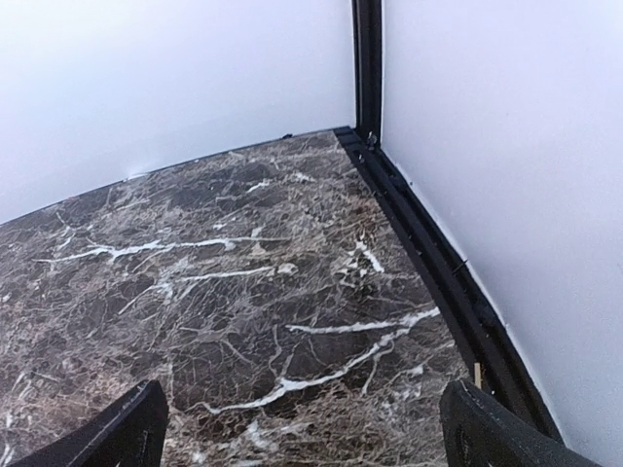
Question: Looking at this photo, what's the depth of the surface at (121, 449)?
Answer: The surface at (121, 449) sits about 0.066 meters away.

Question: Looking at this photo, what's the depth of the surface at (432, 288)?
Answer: The surface at (432, 288) sits about 0.256 meters away.

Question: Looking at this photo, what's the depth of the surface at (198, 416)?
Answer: The surface at (198, 416) sits about 0.199 meters away.

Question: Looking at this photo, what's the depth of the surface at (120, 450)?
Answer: The surface at (120, 450) sits about 0.066 meters away.

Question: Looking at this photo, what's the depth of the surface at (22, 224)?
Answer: The surface at (22, 224) sits about 0.386 meters away.

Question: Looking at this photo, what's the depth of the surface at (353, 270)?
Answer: The surface at (353, 270) sits about 0.274 meters away.

